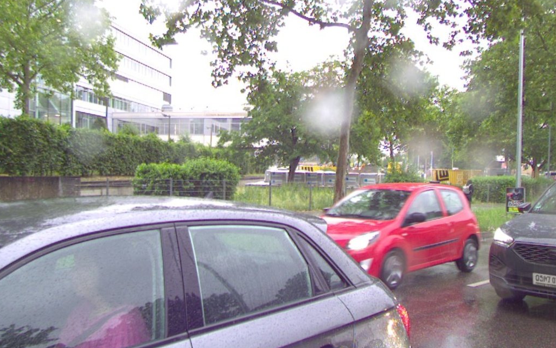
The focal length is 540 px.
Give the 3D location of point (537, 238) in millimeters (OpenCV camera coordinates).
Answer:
(2904, 695, 6292)

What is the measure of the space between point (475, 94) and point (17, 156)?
21266 millimetres

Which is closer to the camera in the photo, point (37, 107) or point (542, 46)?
point (542, 46)

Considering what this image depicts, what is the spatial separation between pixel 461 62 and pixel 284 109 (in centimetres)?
1297

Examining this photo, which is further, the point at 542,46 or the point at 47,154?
the point at 542,46

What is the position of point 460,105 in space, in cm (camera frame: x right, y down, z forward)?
(878, -318, 2686)

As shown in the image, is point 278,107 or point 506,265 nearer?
point 506,265

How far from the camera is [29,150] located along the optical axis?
56.9ft

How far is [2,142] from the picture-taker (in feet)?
55.0

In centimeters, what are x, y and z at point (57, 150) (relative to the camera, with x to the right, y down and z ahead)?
(-799, -82, 1889)

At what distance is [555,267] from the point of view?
20.2ft

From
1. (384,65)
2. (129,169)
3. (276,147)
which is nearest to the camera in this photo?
(384,65)

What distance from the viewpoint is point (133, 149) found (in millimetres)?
25036

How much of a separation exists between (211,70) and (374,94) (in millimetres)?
4946

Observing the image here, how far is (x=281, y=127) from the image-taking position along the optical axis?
33105mm

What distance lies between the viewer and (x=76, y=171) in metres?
21.0

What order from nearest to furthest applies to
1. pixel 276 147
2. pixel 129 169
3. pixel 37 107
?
pixel 129 169 < pixel 276 147 < pixel 37 107

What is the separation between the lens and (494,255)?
22.4 ft

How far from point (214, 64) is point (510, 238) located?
9297mm

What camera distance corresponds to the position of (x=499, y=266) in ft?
22.1

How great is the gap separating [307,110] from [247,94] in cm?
1950

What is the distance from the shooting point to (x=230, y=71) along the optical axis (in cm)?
1426

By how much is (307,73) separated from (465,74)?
12109 mm
